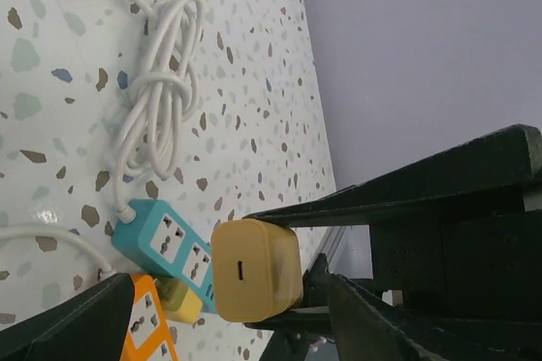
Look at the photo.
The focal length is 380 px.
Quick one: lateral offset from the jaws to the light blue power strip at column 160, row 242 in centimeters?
Left by 6.7 centimeters
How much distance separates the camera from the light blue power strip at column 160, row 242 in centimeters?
32.2 centimeters
